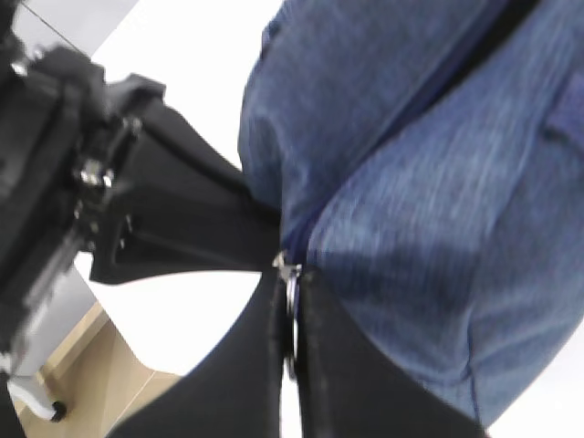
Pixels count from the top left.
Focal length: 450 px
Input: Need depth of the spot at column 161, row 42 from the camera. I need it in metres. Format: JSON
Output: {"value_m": 0.630}
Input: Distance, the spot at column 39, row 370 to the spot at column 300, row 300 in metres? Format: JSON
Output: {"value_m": 1.573}
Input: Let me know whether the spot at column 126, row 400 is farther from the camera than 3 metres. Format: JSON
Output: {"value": false}
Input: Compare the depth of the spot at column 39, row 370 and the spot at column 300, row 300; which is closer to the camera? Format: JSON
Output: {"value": "spot at column 300, row 300"}
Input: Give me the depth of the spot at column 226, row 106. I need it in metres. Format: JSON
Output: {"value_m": 0.504}
